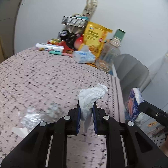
Q1. Tell me the distance from the viewpoint to the crumpled white tissue at <91, 97>. [cm]
A1. 10.3 centimetres.

Q2. depth from camera for pixel <148, 59>
[cm]
A2. 73.8 centimetres.

Q3. Is the pink patterned tablecloth at <37, 72> or pixel <104, 46> the nearer one?
A3. The pink patterned tablecloth at <37, 72>.

Q4. How much more remote from the camera is pixel <114, 94> than pixel <45, 106>? [cm]
A4. 15.7 centimetres.

Q5. Is it pixel <49, 102> or pixel <50, 36> that's farther from the camera?
A5. Pixel <50, 36>.

Q6. Straight-line distance, the pink patterned tablecloth at <37, 72> to the crumpled white tissue at <91, 97>? [cm]
A6. 30.3 centimetres.

Q7. I need to know if pixel <67, 34> is closer than 40 centimetres to the camera.
A7. No.

